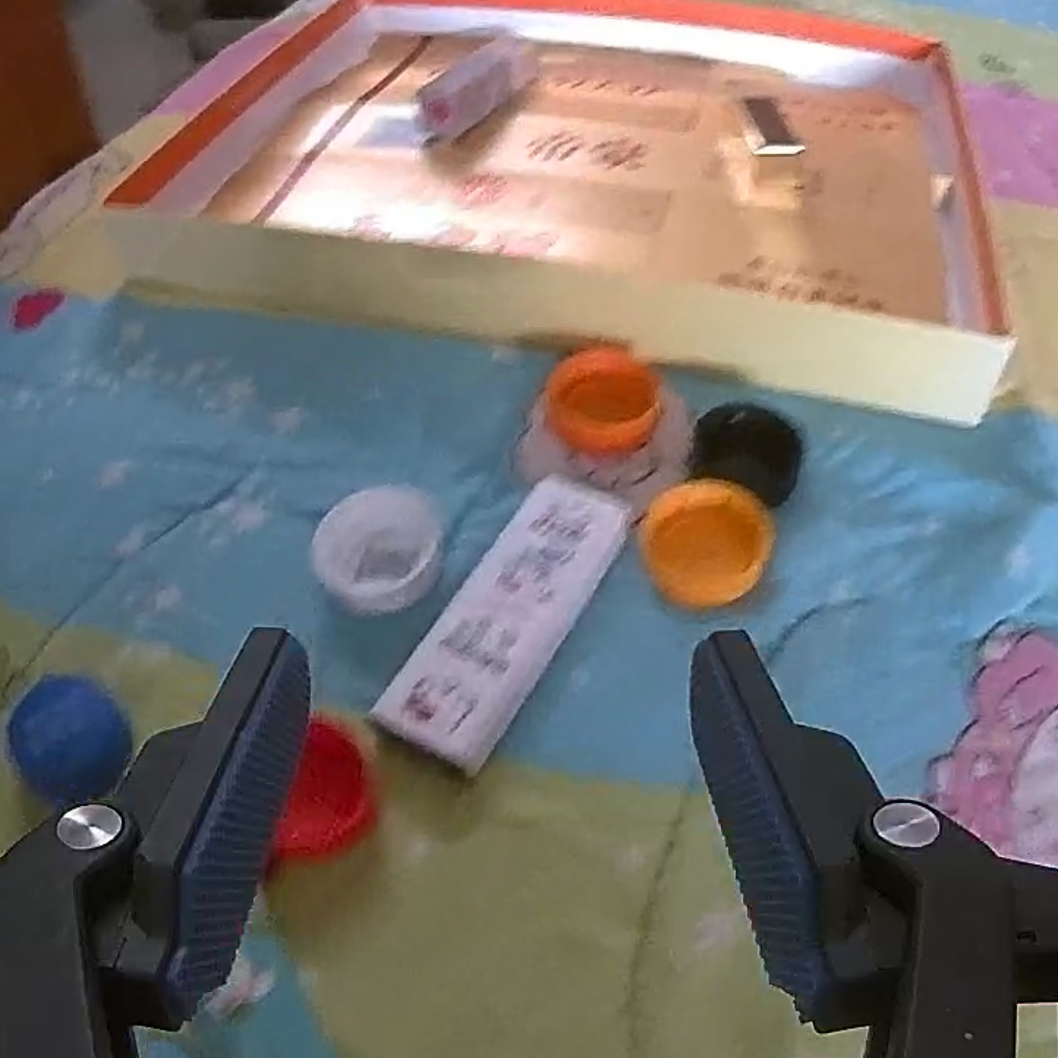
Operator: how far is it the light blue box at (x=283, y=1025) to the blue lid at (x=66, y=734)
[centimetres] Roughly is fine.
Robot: The light blue box at (x=283, y=1025) and the blue lid at (x=66, y=734) sit about 8 cm from each other.
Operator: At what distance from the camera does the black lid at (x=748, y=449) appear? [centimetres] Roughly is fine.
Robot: The black lid at (x=748, y=449) sits 23 cm from the camera.
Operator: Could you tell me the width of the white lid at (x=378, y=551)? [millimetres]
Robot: A gripper closing on the white lid at (x=378, y=551) needs an opening of about 34 mm.
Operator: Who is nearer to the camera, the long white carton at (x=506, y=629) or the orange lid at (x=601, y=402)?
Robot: The nearer to the camera, of the long white carton at (x=506, y=629) and the orange lid at (x=601, y=402), is the long white carton.
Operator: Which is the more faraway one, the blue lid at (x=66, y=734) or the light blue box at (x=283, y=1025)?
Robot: Of the pair the blue lid at (x=66, y=734) and the light blue box at (x=283, y=1025), the one farther out is the blue lid.
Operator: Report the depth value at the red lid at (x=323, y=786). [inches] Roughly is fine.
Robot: The red lid at (x=323, y=786) lies at roughly 7 in from the camera.
